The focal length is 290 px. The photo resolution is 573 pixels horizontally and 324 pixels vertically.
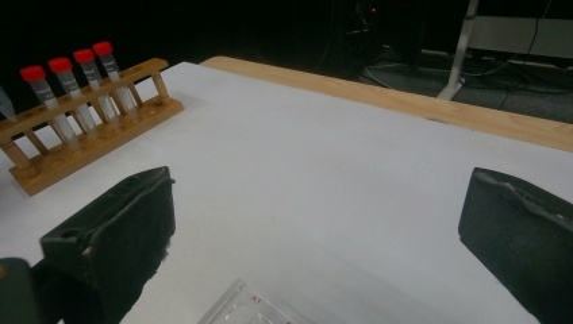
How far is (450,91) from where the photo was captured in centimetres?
155.5

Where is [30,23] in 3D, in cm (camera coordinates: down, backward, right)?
(-44.4, -94.1, -82.3)

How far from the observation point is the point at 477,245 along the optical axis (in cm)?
8.1

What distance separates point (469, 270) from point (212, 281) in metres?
0.21

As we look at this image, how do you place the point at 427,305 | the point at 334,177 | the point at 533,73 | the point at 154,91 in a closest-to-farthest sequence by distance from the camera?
1. the point at 427,305
2. the point at 334,177
3. the point at 154,91
4. the point at 533,73

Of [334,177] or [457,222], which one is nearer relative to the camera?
[457,222]

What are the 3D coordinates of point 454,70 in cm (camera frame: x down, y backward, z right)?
(-47.2, -151.8, 87.8)

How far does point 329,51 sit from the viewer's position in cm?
162.3

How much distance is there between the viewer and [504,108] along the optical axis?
144.0 cm

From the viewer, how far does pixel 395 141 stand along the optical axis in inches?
14.45

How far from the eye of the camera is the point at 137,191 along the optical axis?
0.237 feet

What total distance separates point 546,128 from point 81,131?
0.68m

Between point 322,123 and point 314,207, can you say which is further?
point 322,123

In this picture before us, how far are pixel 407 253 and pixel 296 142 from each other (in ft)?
0.64

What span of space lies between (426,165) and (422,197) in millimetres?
52

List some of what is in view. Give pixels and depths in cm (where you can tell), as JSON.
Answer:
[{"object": "clear box", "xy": [249, 307]}, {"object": "rack", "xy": [102, 138], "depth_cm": 42.8}]

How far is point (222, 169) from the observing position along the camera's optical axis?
366mm

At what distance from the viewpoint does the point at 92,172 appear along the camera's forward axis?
1.285ft
